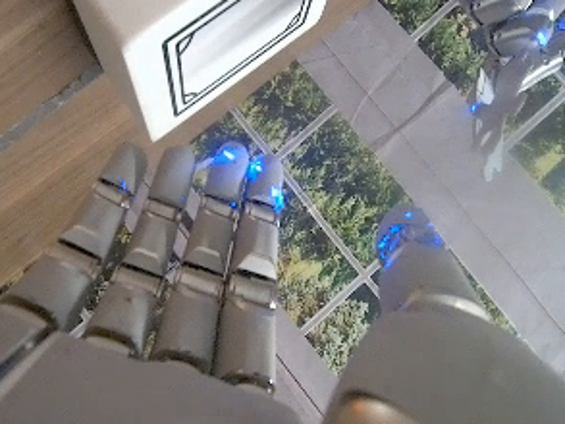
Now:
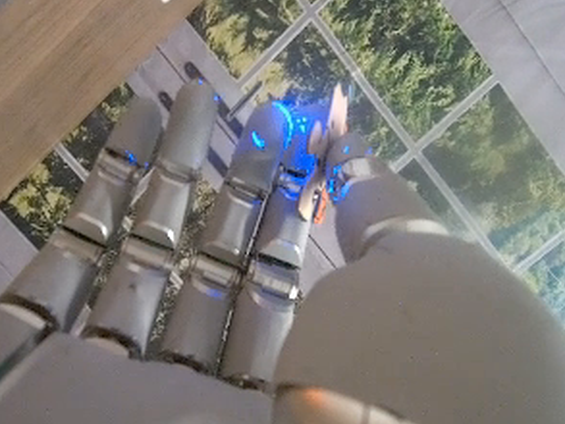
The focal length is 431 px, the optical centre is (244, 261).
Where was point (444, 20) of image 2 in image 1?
[382, 172]
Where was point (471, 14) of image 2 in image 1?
[403, 169]
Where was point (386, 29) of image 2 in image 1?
[336, 177]
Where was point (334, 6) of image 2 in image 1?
[293, 157]
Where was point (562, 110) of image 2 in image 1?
[484, 248]
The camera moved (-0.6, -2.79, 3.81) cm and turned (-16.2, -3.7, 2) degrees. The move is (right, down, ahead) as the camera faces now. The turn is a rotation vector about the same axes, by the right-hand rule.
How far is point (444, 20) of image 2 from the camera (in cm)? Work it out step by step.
Match in image 1: (382, 172)
Lens distortion: small, but non-square pixels can throw off triangulation
Depth by eye ≈ 49.5 cm
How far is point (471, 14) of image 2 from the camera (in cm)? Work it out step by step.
Match in image 1: (403, 169)
Lens distortion: small, but non-square pixels can throw off triangulation
Depth by eye ≈ 49.2 cm
